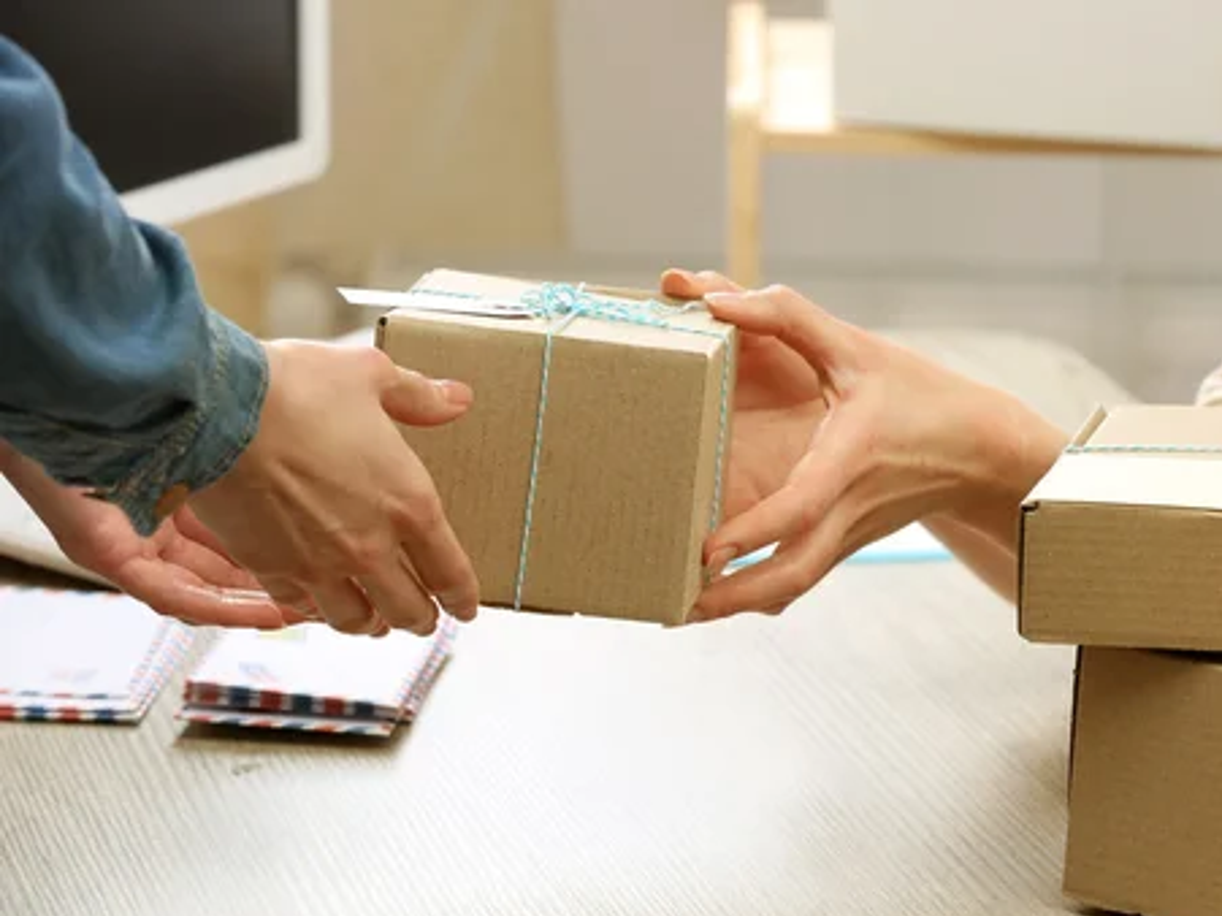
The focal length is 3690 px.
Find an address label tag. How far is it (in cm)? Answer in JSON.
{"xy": [434, 302], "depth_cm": 184.2}
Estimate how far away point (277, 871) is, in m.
1.842
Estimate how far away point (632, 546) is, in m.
1.826
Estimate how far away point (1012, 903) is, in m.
1.824
